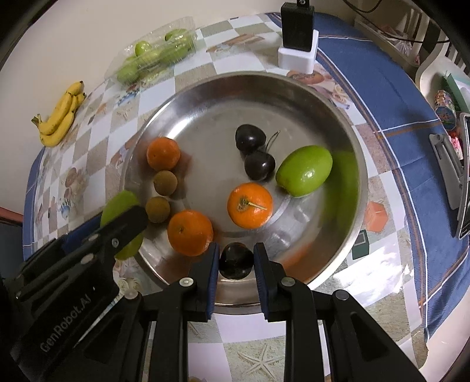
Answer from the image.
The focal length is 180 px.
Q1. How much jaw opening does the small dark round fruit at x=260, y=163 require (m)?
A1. 0.028

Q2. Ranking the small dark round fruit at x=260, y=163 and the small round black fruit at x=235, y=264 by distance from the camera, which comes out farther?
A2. small dark round fruit

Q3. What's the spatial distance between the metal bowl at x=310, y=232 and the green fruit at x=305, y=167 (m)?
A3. 0.058

